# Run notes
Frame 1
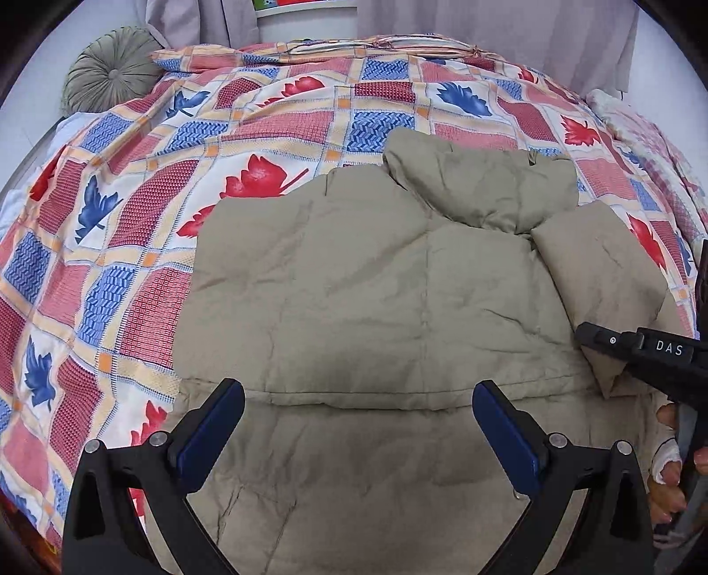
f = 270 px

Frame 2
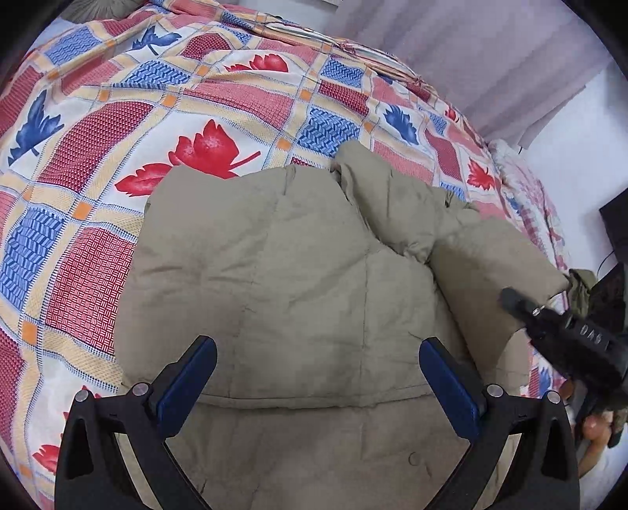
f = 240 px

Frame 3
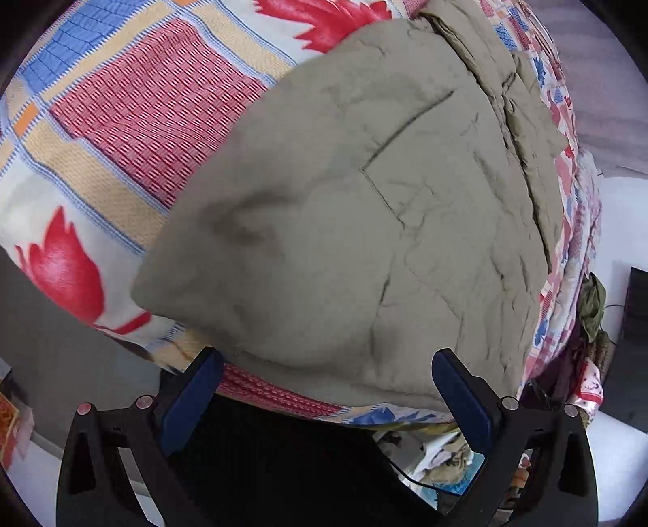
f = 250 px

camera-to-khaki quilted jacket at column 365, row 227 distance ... 130 millimeters
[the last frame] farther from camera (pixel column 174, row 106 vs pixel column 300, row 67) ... pixel column 300, row 67
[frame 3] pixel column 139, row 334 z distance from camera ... 104 millimeters
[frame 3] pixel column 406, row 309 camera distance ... 150 millimeters
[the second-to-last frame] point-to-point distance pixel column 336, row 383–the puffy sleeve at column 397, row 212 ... 191 millimeters
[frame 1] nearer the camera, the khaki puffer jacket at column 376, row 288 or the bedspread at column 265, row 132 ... the khaki puffer jacket
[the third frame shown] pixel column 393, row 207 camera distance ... 139 millimeters
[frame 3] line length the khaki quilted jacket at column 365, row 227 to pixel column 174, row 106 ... 125 millimeters
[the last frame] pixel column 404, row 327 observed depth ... 150 millimeters
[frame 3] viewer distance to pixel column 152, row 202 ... 93 millimeters
